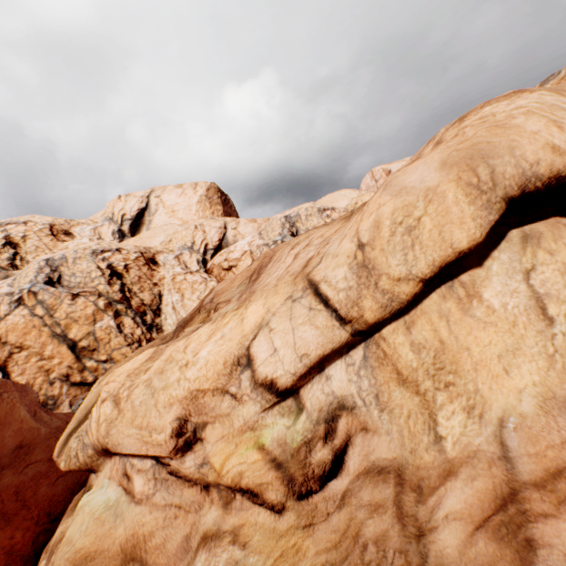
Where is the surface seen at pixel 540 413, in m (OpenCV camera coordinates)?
(4.39, 2.22, 4.91)

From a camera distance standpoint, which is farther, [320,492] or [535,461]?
[320,492]

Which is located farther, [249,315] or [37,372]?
[37,372]

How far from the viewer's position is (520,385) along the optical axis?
5.22 m

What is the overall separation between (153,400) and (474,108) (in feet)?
35.9

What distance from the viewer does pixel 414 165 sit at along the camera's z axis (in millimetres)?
7709

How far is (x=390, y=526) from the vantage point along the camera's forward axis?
19.1 ft

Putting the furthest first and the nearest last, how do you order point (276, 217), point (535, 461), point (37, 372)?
point (276, 217) → point (37, 372) → point (535, 461)

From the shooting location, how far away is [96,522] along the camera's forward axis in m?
7.64

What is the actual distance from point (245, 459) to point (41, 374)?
31110 millimetres

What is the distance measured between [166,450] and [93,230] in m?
79.0

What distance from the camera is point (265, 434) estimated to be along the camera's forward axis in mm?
6731

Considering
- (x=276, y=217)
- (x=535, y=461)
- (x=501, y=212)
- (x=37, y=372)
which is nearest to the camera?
(x=535, y=461)

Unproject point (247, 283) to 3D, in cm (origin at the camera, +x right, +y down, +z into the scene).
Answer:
(-129, 2, 1047)

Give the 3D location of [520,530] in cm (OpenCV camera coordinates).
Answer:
(387, 403, 472)

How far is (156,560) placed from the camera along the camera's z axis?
6877 mm

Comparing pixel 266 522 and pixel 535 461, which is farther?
pixel 266 522

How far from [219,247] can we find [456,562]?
140 ft

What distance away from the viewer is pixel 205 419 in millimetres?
7057

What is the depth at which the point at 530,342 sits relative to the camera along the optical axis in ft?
17.8

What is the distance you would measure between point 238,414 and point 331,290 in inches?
142

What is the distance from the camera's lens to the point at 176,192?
7207 centimetres

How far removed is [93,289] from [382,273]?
107 feet
